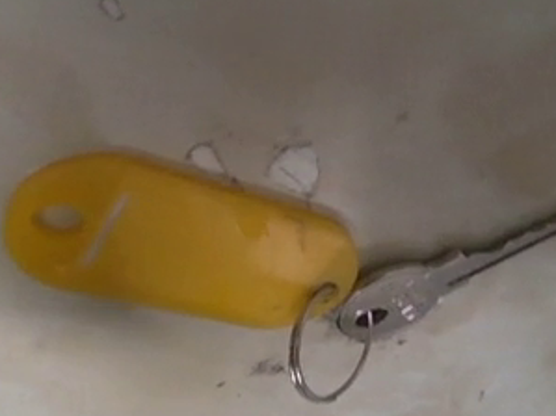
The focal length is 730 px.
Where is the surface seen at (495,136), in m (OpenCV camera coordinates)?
(0.027, -0.009, 0.095)

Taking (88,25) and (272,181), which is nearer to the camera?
(88,25)

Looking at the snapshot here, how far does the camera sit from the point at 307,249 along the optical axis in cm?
9.9

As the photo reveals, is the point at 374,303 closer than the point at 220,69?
No

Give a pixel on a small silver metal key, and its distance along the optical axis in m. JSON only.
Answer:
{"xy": [467, 268], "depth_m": 0.112}

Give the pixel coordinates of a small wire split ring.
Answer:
(322, 348)

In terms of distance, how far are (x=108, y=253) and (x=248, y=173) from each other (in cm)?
2.0

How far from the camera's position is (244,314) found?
104 millimetres

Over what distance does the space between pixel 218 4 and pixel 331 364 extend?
0.072 metres

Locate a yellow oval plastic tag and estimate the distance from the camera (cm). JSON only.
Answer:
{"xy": [179, 236], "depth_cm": 9.1}

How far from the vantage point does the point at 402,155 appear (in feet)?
0.307

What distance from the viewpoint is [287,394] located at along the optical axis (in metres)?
0.128

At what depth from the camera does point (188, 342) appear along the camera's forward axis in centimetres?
11.1

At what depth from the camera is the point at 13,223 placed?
0.084 metres

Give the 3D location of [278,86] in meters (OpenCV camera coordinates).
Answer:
(0.000, -0.013, 0.081)

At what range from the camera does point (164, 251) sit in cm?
9.2

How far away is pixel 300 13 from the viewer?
75 mm

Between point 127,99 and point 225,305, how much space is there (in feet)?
0.118

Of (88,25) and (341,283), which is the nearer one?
(88,25)
